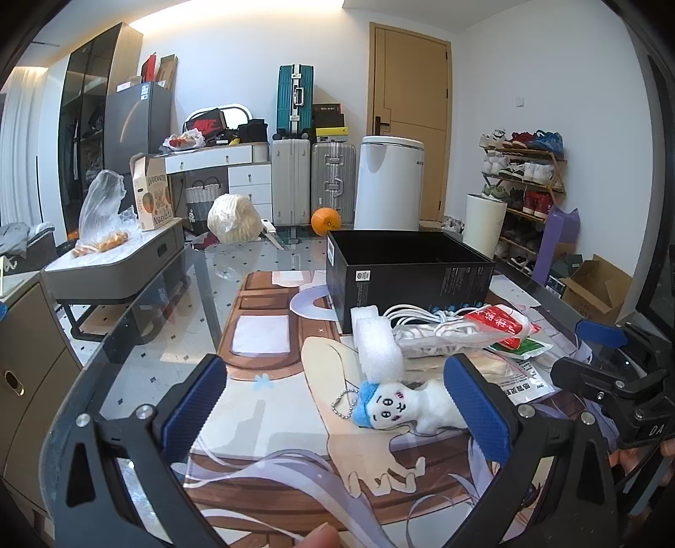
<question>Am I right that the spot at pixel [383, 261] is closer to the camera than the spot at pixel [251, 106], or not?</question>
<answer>Yep</answer>
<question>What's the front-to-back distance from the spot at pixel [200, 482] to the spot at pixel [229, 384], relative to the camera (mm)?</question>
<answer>80 millimeters</answer>
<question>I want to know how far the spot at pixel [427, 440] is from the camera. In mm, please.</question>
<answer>147 millimeters</answer>
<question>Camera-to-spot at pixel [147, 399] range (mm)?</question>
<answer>159 millimeters</answer>
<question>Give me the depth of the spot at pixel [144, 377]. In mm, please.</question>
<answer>179 millimeters</answer>
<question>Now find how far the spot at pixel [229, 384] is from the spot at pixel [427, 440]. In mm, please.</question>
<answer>157 millimeters</answer>
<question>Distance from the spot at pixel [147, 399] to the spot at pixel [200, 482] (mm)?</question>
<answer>96 millimeters</answer>
